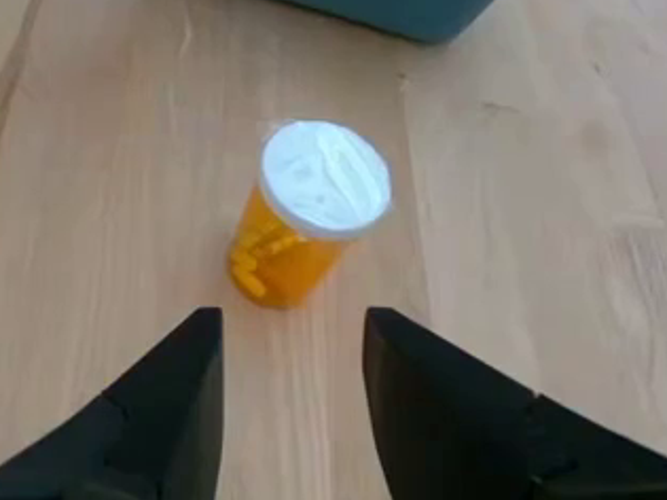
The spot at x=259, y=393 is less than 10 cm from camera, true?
no
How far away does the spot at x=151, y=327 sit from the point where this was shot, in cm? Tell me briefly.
Measured from the camera, the spot at x=151, y=327 is 24.8 cm away.
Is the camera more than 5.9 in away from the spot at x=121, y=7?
yes
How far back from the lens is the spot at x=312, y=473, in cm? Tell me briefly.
In this image, the depth of the spot at x=312, y=473 is roughly 24.5 cm.
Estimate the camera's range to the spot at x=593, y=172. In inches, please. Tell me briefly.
The spot at x=593, y=172 lies at roughly 15.0 in from the camera.
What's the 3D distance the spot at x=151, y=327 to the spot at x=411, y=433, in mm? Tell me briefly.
The spot at x=151, y=327 and the spot at x=411, y=433 are 178 mm apart.
